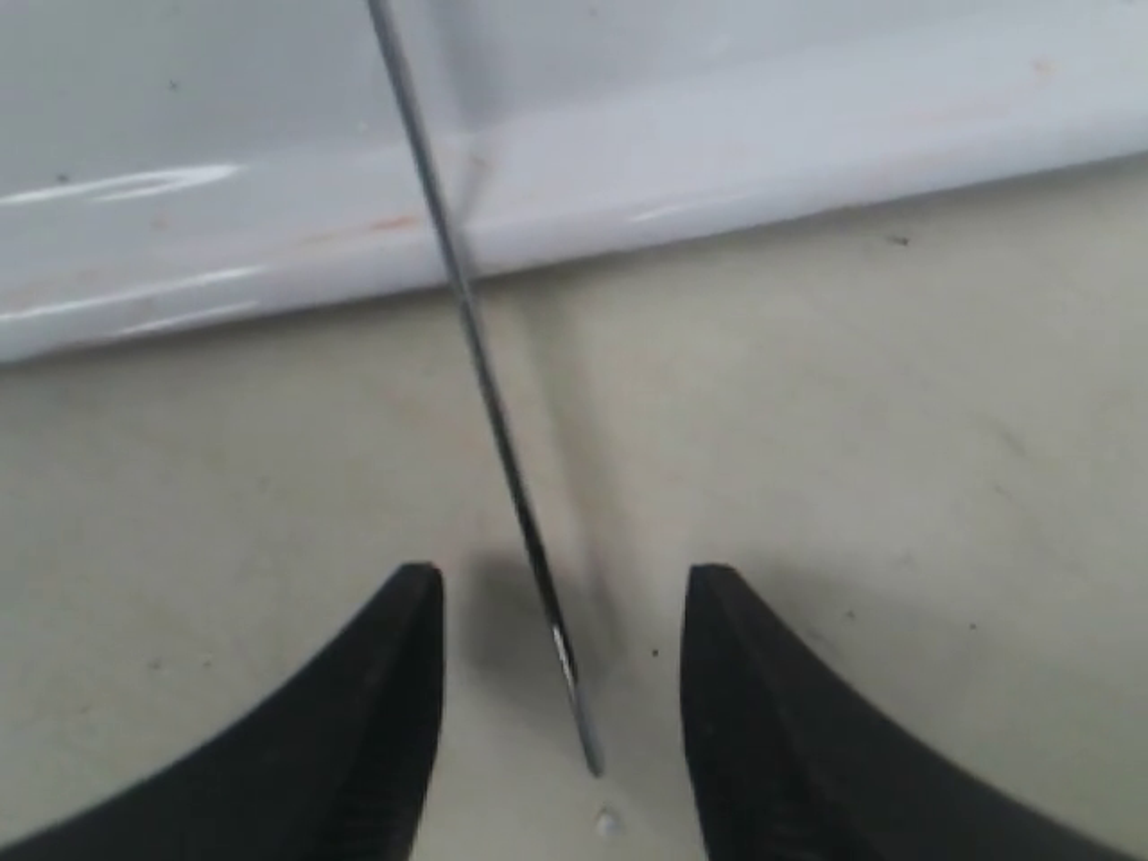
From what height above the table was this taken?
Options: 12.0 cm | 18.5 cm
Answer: 12.0 cm
